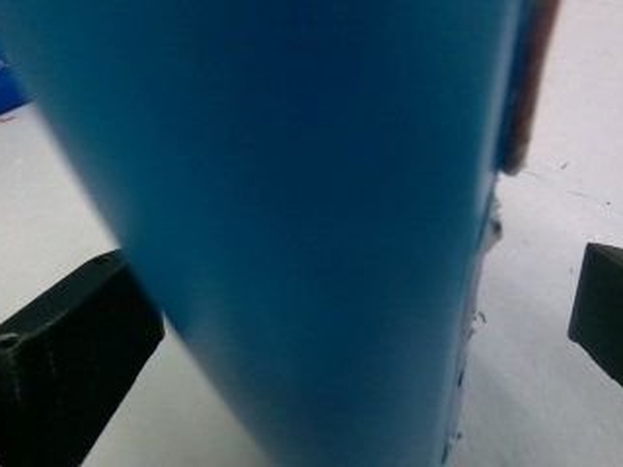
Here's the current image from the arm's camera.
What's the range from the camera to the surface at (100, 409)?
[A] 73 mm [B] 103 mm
A
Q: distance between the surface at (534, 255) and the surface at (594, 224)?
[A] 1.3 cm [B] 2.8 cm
B
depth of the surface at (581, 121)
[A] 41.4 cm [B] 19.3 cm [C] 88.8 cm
B
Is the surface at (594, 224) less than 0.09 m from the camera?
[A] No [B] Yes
A
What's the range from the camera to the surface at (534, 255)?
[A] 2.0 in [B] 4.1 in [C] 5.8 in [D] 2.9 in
C
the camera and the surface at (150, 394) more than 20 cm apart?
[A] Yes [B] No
B
